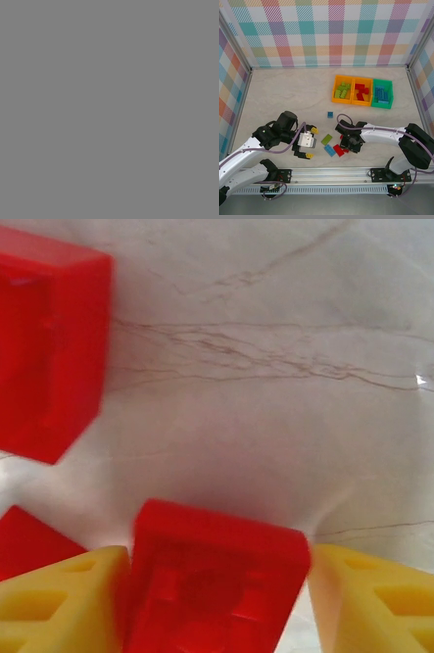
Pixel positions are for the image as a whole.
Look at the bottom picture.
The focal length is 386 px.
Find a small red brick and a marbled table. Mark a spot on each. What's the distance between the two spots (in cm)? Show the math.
Small red brick: pixel (217, 585), depth: about 7.2 cm
Marbled table: pixel (345, 300), depth: about 6.7 cm
Offset in the image plane: about 5.6 cm
Depth offset = 7.2 - 6.7 = 0.5 cm
Total distance = sqrt(offset in the image plane^2 + depth offset^2) = sqrt(5.6^2 + 0.5^2) = 5.6 cm
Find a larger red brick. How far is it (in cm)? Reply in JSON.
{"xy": [3, 344], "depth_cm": 5.8}
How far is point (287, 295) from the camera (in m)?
0.068
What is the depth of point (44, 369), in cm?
6.2
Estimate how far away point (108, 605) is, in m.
0.076
